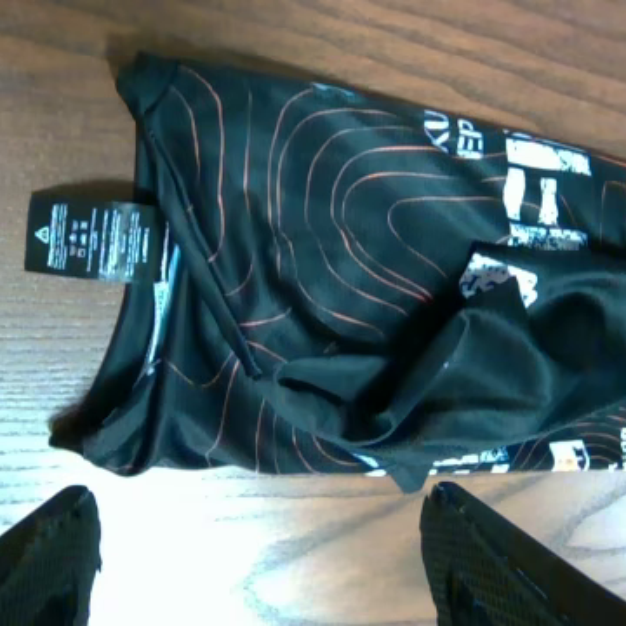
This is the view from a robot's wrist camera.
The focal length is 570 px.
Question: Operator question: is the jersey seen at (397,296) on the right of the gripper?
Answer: yes

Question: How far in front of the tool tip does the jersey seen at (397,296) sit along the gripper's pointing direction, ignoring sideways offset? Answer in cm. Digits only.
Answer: 15.6

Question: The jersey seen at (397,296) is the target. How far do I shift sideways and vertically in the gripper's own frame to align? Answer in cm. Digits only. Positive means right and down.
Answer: 6.0, 3.0

